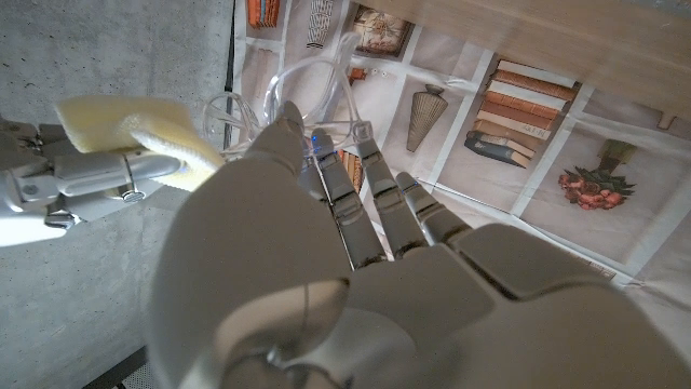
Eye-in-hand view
Which is the more distant of the point at (53, 267) and the point at (375, 157)? -> It would be the point at (53, 267).
The point at (160, 111) is it farther from camera than the point at (486, 120)? Yes or no? -> No
What is the depth value of the point at (520, 204)? -> Maybe 47.9 centimetres.
